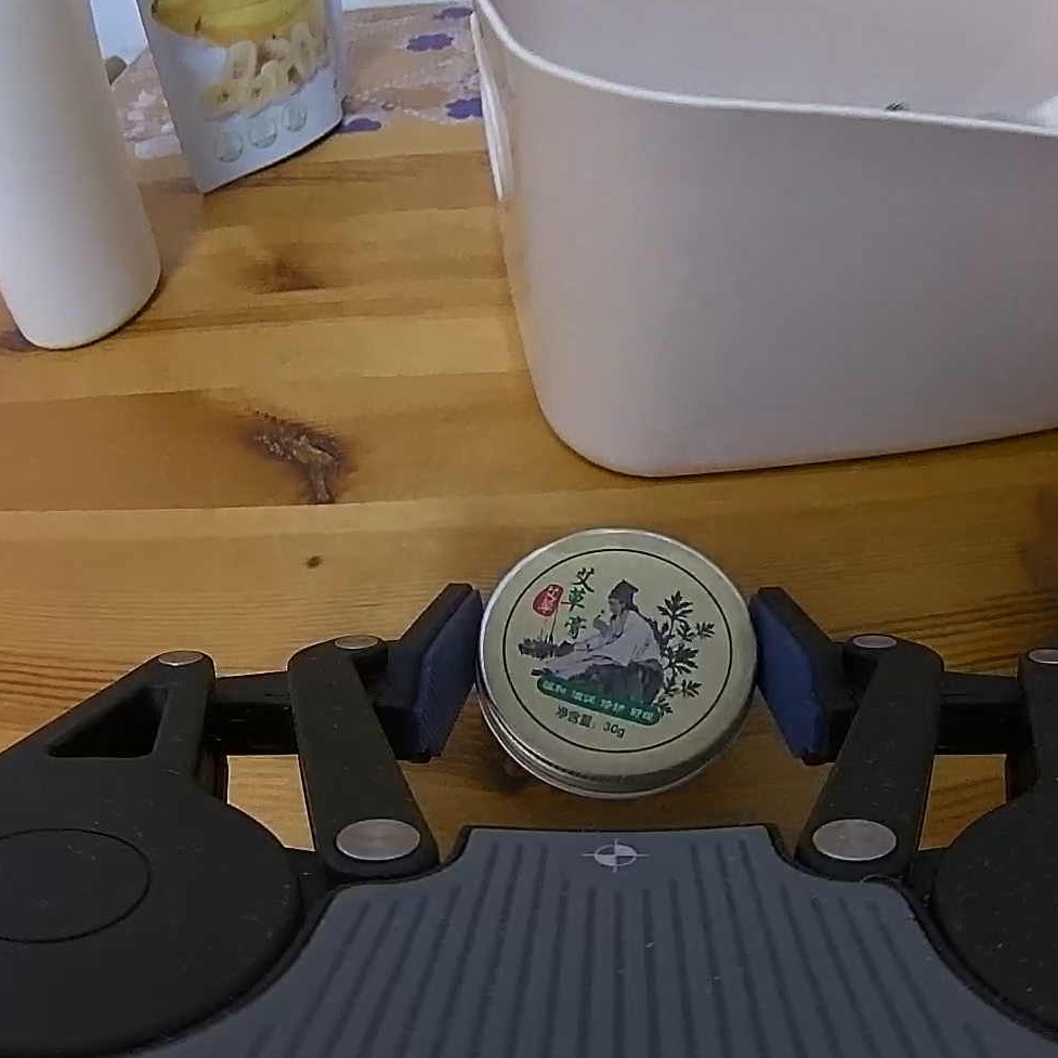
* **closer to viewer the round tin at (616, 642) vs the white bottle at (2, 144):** the round tin
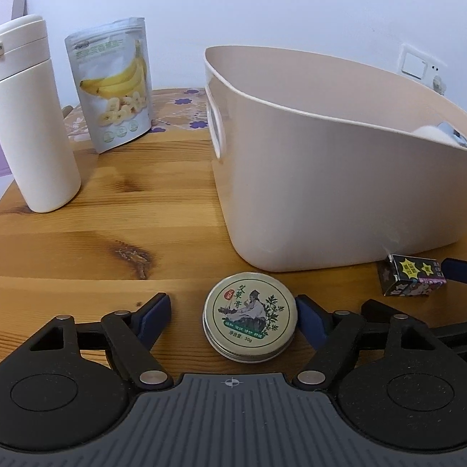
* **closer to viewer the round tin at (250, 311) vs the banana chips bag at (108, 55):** the round tin
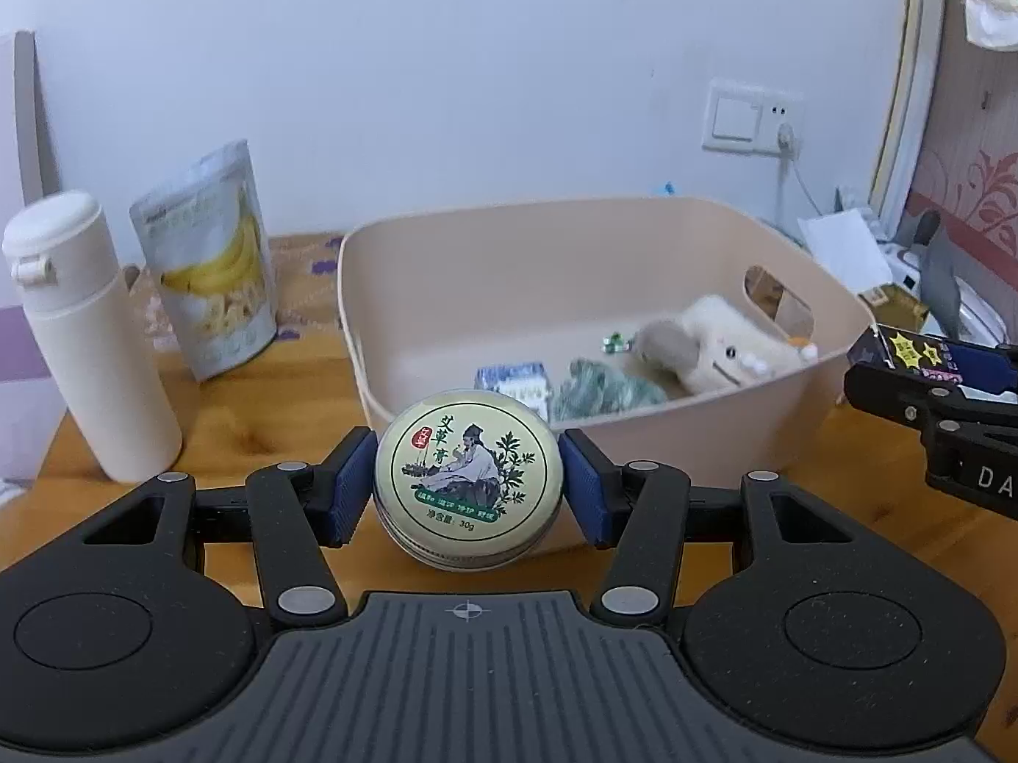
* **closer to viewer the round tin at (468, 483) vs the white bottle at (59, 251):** the round tin
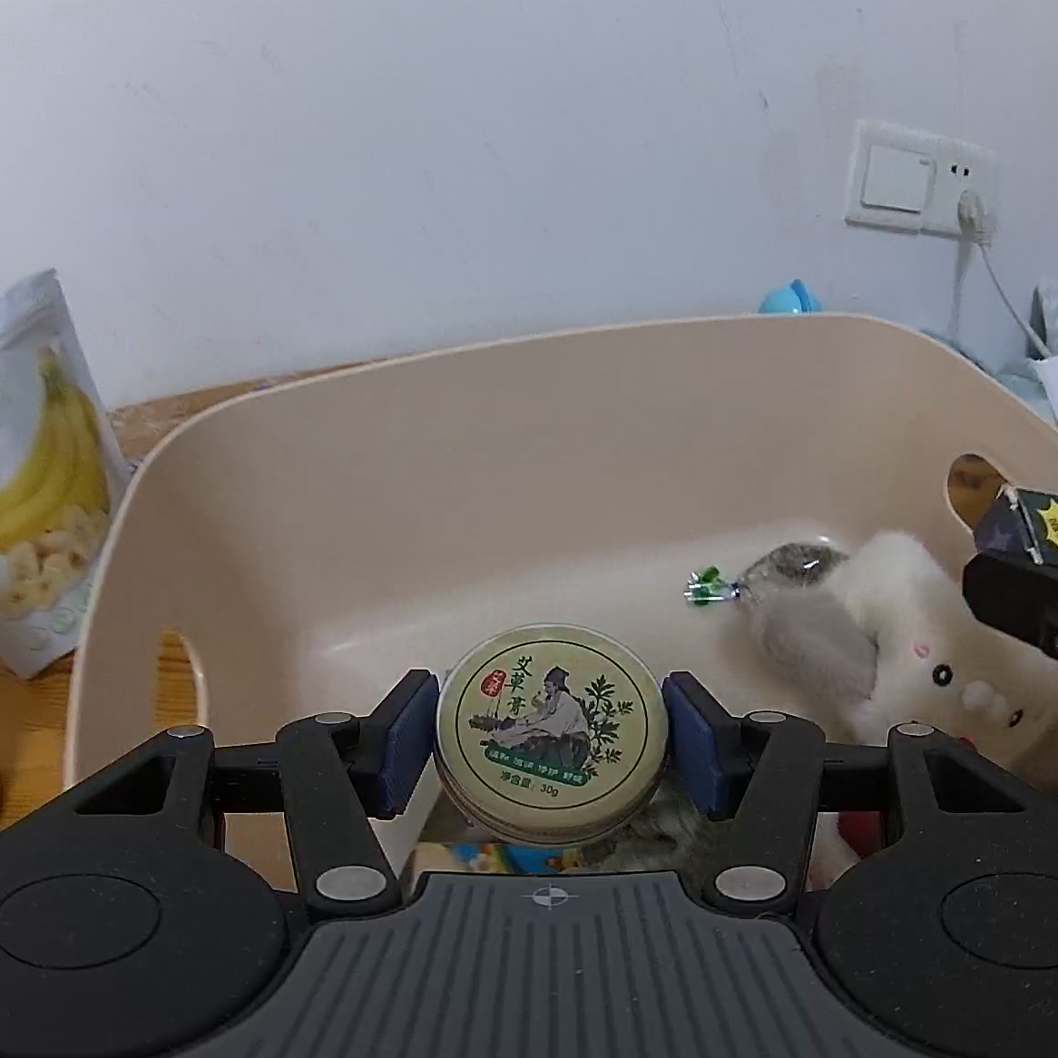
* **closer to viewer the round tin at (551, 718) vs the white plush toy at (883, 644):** the round tin
